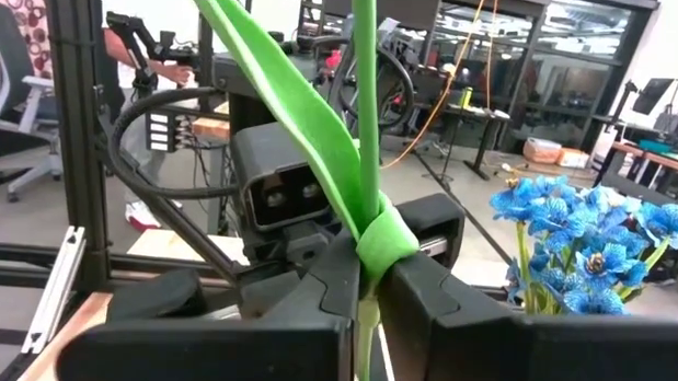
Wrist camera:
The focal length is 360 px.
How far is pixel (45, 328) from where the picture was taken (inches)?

It's 17.0 inches away.

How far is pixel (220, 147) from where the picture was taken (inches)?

It's 59.9 inches away.

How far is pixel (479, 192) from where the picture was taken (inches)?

It's 148.5 inches away.

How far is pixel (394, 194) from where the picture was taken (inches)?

It's 131.5 inches away.

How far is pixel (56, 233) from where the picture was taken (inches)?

It's 77.1 inches away.

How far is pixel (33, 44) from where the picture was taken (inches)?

It's 112.5 inches away.

